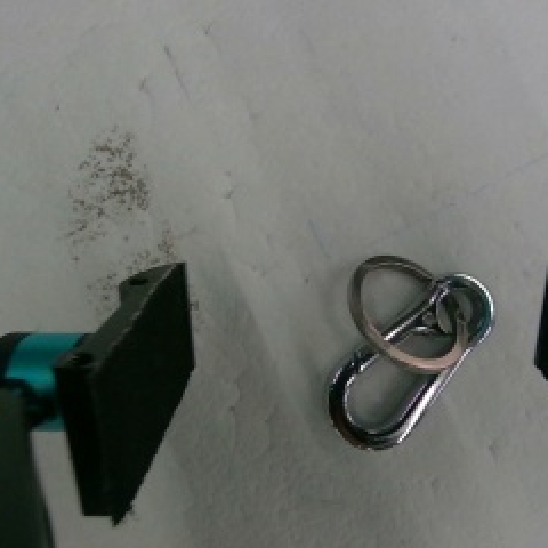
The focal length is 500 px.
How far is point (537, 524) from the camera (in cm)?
12.1
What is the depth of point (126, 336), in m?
0.070
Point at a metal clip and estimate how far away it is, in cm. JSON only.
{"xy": [432, 318], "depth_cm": 11.9}
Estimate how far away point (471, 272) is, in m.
0.126
